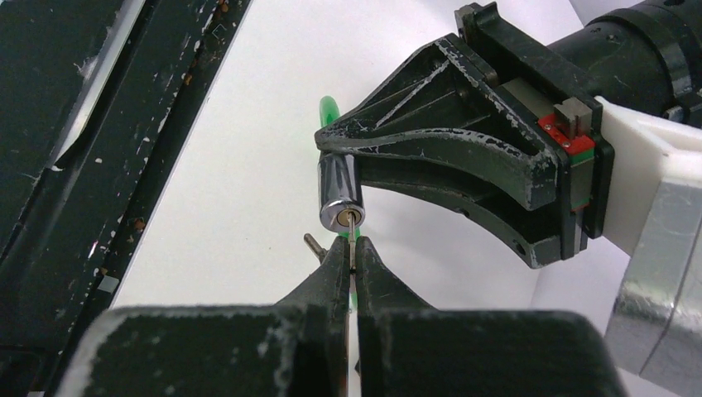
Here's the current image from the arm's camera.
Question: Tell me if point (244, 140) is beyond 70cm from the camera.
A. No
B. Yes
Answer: A

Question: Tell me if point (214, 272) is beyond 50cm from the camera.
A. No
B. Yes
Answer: A

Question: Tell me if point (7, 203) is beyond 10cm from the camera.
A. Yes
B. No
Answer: A

